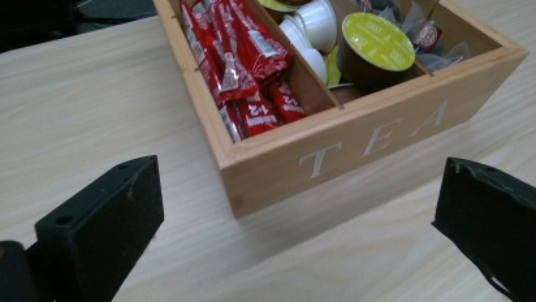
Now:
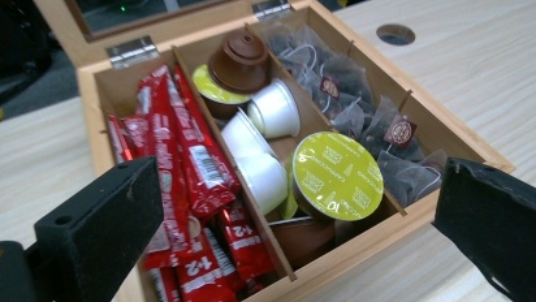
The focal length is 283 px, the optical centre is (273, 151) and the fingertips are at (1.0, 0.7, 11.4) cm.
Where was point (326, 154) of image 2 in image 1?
[369, 25]
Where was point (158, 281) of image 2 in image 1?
[226, 118]
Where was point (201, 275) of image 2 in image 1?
[260, 116]
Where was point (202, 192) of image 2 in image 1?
[260, 60]
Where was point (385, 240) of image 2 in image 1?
[418, 89]
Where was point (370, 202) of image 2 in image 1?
[404, 62]
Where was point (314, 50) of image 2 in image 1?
out of view
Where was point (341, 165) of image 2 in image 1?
[381, 34]
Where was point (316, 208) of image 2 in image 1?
[361, 57]
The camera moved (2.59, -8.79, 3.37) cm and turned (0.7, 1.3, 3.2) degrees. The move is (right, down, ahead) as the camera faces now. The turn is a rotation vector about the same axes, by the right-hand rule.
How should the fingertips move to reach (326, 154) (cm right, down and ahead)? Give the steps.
Match in image 1: (369, 25)
Lens distortion: small
Corrected for the turn = (369, 25) rotated by (-0.7, -1.3, -3.2) degrees = (354, 25)
Disparity in y = 25 - 154 = -129 px
Pixels from centre = 25 - 151 = -126 px
Depth = (focal length * move down - pixels from centre * move ahead) / disparity = (283 * (-8.79) - (-126) * 3.37) / (-129) = (-2487.57 - (-424.62)) / (-129) = -2062.95 / (-129) = 16.0 cm
Right of the camera = (x - centre x) * depth / focal length = (326 - 273) * 16.0 / 283 = 3.0 cm
Down from the camera = (y - centre y) * depth / focal length = (154 - 151) * 16.0 / 283 = 0.2 cm
From the fingertips = (right, down, depth) - fingertips = (3.0, 0.2, 16.0) - (1.0, 0.7, 11.4) = (2.0, -0.5, 4.6) cm
Is that point where the fingertips would close? no
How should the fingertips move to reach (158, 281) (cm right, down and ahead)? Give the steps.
Match in image 1: (226, 118)
Lens distortion: small
Corrected for the turn = (226, 118) rotated by (-0.7, -1.3, -3.2) degrees = (218, 124)
Disparity in y = 124 - 281 = -157 px
Pixels from centre = 124 - 151 = -27 px
Depth = (focal length * move down - pixels from centre * move ahead) / disparity = (283 * (-8.79) - (-27) * 3.37) / (-157) = (-2487.57 - (-90.99)) / (-157) = -2396.58 / (-157) = 15.3 cm
Right of the camera = (x - centre x) * depth / focal length = (158 - 273) * 15.3 / 283 = -6.2 cm
Down from the camera = (y - centre y) * depth / focal length = (281 - 151) * 15.3 / 283 = 7.0 cm
From the fingertips = (right, down, depth) - fingertips = (-6.2, 7.0, 15.3) - (1.0, 0.7, 11.4) = (-7.2, 6.3, 3.9) cm
Is that point where the fingertips would close? no
